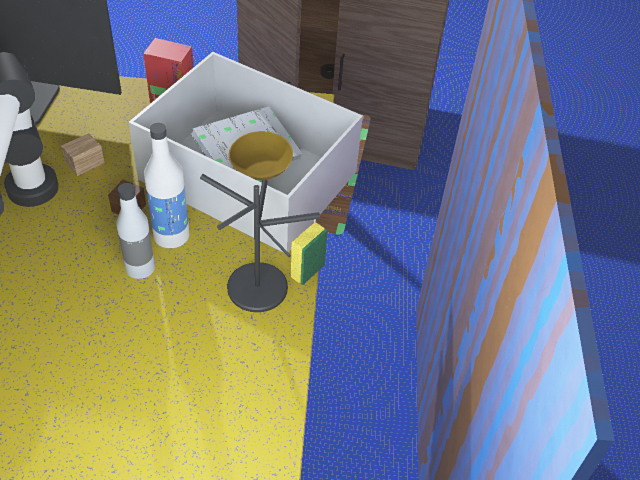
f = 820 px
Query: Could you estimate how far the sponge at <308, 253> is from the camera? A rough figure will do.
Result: Looking through the camera, the sponge at <308, 253> is about 154 cm away.
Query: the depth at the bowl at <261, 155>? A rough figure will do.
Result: The picture puts the bowl at <261, 155> at a depth of 179 cm.
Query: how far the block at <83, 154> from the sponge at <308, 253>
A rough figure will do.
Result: The Euclidean distance from the block at <83, 154> to the sponge at <308, 253> measures 62 cm.
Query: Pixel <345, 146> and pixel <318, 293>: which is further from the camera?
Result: Of pixel <345, 146> and pixel <318, 293>, the one farther from the camera is pixel <318, 293>.
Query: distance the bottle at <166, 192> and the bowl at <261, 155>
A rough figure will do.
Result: Going straight from the bottle at <166, 192> to the bowl at <261, 155> covers 26 cm.
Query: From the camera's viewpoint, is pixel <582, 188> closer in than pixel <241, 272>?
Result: No
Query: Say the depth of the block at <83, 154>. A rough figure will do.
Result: The distance from the camera to the block at <83, 154> is 183 cm.
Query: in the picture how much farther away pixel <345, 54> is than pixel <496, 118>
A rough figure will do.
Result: The front-to-back separation from pixel <496, 118> back to pixel <345, 54> is 121 cm.
